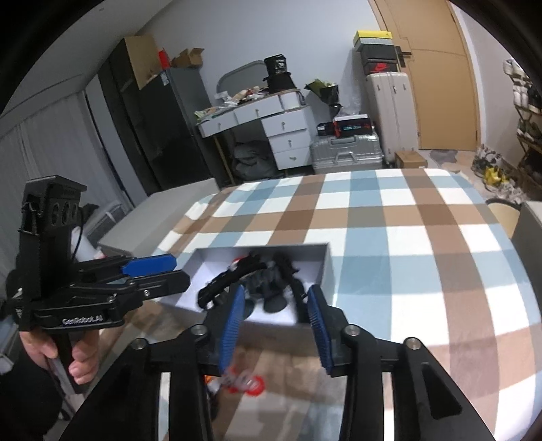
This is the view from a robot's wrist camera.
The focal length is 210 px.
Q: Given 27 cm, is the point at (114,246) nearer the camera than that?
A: No.
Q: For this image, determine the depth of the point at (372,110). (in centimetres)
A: Roughly 129.5 cm.
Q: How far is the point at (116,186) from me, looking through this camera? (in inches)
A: It's 96.5 in away.
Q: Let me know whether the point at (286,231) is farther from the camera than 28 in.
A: No.
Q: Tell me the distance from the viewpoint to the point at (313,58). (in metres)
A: It's roughly 1.330 m from the lens.
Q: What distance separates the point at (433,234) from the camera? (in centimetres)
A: Maybe 24.0 cm.
